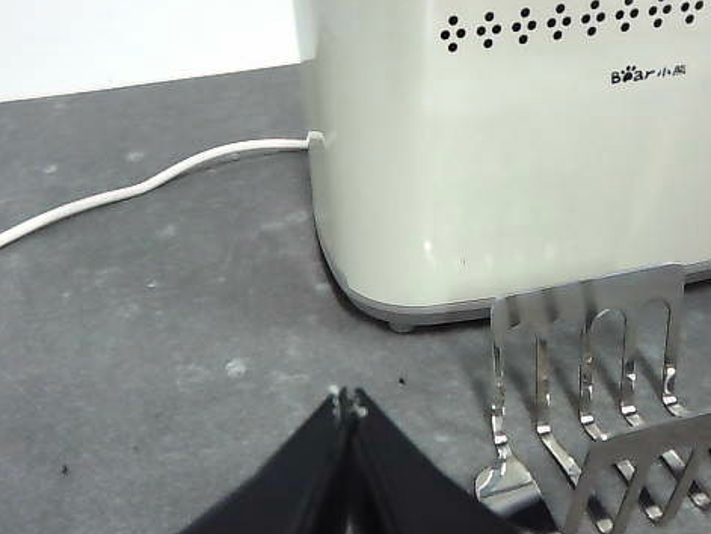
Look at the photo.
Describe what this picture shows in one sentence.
A pale, cream-coloured kitchen appliance with a white cord stands on a grey surface beside a metal rack, with a dark gripper visible at the bottom edge.
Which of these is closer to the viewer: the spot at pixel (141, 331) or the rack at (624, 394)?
the rack at (624, 394)
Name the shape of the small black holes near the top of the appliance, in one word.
Round
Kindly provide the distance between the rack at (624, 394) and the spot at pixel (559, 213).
82 mm
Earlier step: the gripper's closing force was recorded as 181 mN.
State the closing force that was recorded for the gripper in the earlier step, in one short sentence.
The recorded closing force was 181 mN.
